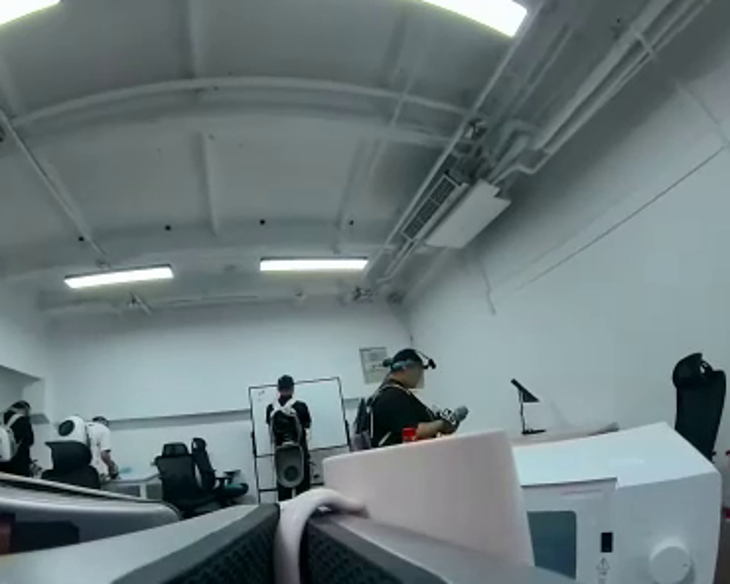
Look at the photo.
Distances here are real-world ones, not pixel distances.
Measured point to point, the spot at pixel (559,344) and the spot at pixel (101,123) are 4.13 m apart.
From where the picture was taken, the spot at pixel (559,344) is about 2.54 m away.
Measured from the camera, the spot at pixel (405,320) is 4.97 m away.
